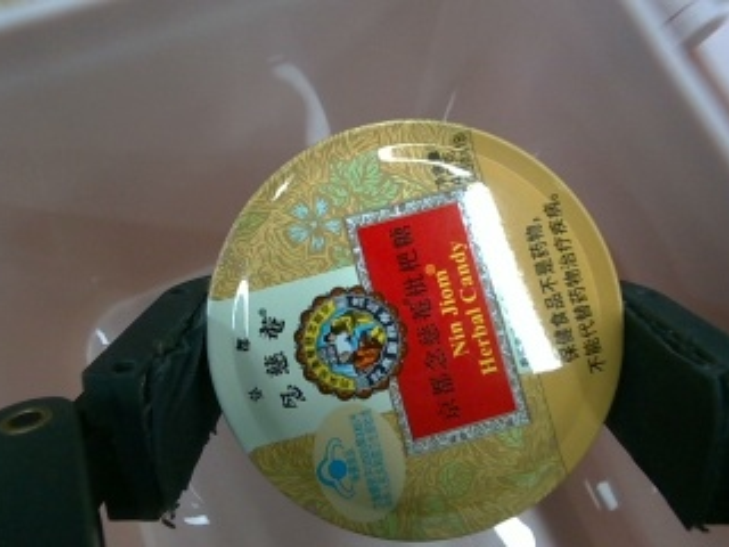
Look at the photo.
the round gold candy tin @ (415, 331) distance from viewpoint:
80 mm
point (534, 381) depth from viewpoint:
80 mm
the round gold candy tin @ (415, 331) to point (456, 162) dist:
29 mm
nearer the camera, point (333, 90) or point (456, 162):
point (456, 162)
